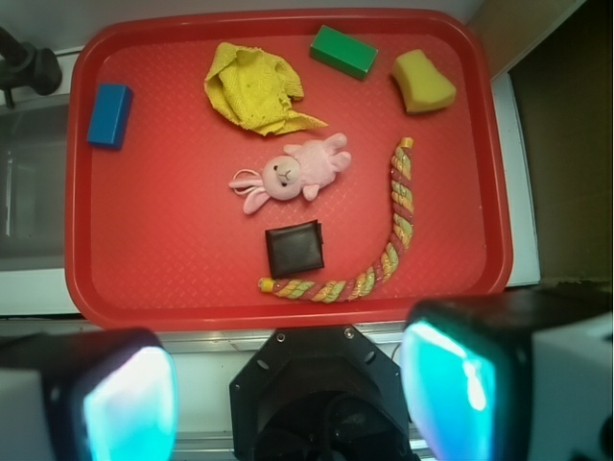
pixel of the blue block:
(108, 115)
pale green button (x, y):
No pale green button in this image
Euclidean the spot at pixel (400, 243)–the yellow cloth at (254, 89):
184 mm
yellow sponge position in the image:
(424, 84)
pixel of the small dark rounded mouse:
Not found
